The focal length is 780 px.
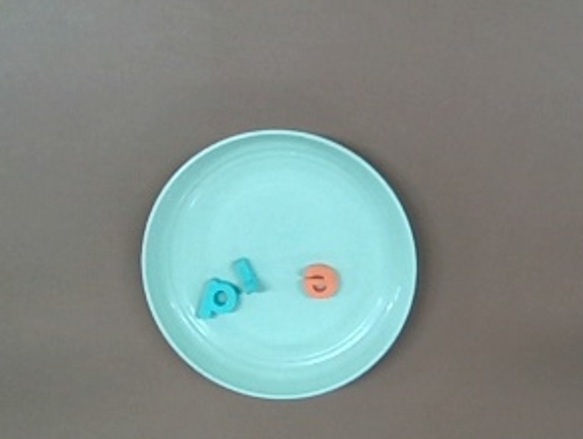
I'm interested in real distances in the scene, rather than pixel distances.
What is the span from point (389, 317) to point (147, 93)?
24.2cm

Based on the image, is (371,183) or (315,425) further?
(315,425)

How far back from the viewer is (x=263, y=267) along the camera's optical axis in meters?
0.584

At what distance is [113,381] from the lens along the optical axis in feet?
2.043

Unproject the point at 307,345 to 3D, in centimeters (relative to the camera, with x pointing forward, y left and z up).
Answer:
(59.1, -1.3, -9.5)

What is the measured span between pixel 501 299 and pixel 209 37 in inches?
11.35

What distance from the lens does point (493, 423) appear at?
0.586 m

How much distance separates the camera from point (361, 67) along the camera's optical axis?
0.553m

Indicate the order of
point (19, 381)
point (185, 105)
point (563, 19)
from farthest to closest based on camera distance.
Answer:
1. point (19, 381)
2. point (185, 105)
3. point (563, 19)

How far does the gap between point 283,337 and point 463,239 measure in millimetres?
154

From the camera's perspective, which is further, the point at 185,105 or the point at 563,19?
the point at 185,105

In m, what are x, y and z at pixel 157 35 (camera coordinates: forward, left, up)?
(0.569, 0.096, 0.134)

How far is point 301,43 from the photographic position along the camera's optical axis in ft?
1.825

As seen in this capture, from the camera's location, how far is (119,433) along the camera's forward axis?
63.0 cm

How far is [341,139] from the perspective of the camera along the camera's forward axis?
1.852ft

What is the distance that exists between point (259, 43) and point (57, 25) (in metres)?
0.149

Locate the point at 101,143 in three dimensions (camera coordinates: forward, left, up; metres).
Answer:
(0.589, 0.140, 0.057)

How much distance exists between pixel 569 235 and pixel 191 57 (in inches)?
12.02

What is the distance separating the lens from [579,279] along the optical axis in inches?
21.97

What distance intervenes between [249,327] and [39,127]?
217 mm

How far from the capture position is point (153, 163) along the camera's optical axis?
0.586m

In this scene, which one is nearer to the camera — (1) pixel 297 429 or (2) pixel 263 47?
(2) pixel 263 47

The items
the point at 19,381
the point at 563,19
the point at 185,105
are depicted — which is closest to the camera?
the point at 563,19
